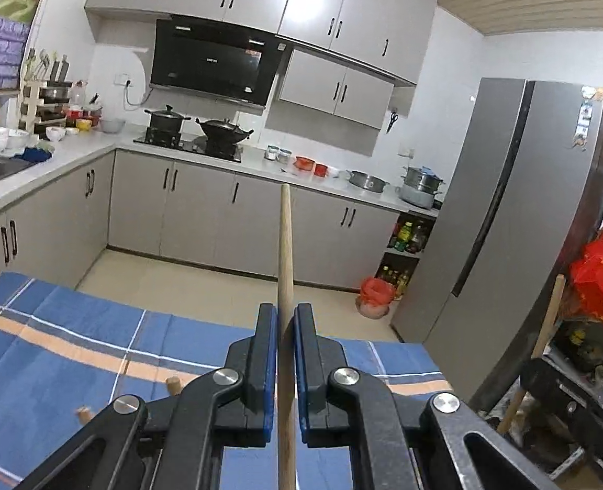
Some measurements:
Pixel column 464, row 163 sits 167 centimeters from the camera.
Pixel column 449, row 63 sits 235 centimeters from the camera.
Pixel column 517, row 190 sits 127 centimeters from the camera.
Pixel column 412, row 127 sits 254 centimeters from the camera.
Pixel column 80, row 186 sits 127 centimeters from the camera.
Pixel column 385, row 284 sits 228 centimeters from the camera.
